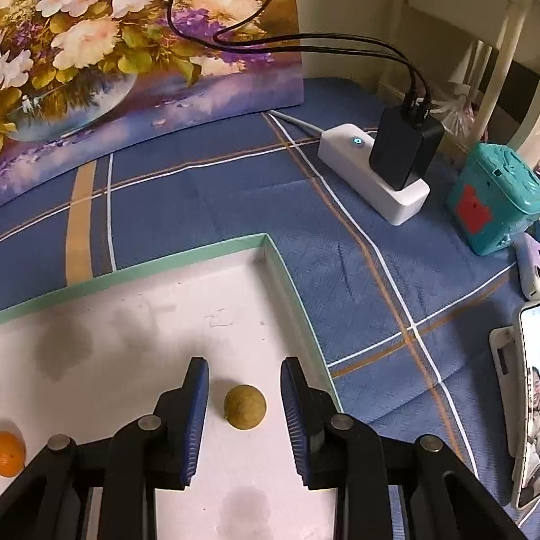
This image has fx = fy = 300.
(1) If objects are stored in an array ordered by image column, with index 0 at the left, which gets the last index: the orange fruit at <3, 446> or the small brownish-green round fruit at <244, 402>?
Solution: the small brownish-green round fruit
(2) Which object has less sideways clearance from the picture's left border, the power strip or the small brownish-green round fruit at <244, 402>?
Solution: the small brownish-green round fruit
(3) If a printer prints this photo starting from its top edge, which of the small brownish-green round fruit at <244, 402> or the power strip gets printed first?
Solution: the power strip
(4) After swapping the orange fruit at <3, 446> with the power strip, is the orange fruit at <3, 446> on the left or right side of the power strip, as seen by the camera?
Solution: right
